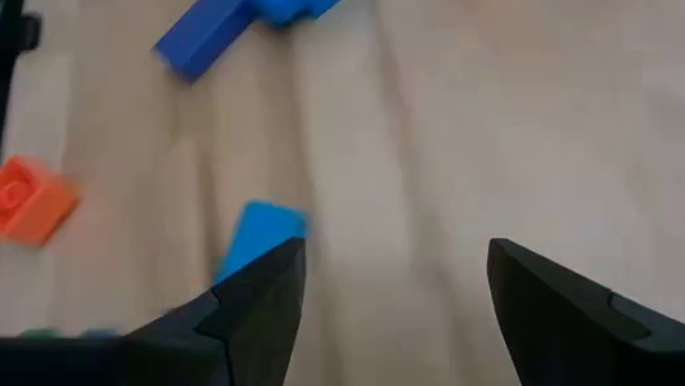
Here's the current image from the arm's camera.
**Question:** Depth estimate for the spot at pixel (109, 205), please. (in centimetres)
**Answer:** 21.4 centimetres

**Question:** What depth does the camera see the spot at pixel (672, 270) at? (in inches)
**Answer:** 5.5 inches

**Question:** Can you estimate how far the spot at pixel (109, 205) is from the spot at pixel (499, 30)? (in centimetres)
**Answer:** 20.6 centimetres

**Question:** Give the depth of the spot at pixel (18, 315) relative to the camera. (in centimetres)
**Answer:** 20.7 centimetres

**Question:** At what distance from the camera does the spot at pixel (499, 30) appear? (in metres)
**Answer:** 0.186 metres

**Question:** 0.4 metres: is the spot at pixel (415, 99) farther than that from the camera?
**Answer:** No

